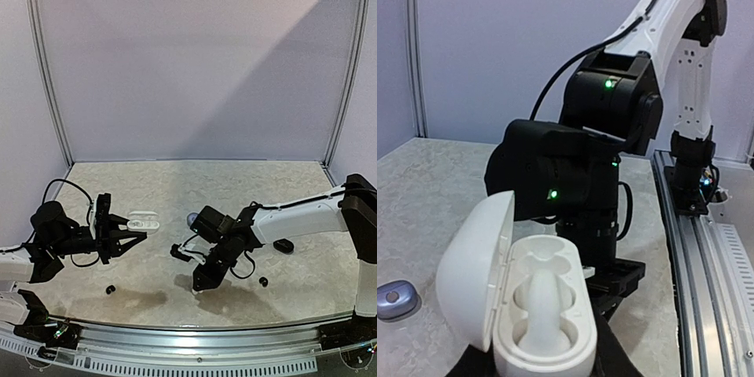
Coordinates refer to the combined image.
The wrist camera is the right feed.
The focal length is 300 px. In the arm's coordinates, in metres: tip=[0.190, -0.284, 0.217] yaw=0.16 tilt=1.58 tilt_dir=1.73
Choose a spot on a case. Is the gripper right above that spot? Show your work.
Case: pixel (544, 325)
Where the gripper would land: (544, 317)
Gap right in the picture ~ 0.000 m
Gap up in the picture ~ -0.024 m
Picture right, in the arm's axes = (cos(yaw), sin(yaw)) = (cos(0.16), sin(0.16)) = (0.987, 0.159)
Picture up, in the arm's axes = (-sin(yaw), cos(yaw)) = (-0.159, 0.987)
Move = gap right * picture right + gap up * picture up = 0.000 * (0.987, 0.159) + (-0.024) * (-0.159, 0.987) = (0.004, -0.024) m
Target = tip + move = (0.190, -0.284) + (0.004, -0.024) = (0.194, -0.308) m
Length of the move = sqrt(0.004**2 + (-0.024)**2) = 0.024 m
Lined up (within 0.02 m)? 0.024 >= 0.02, so no
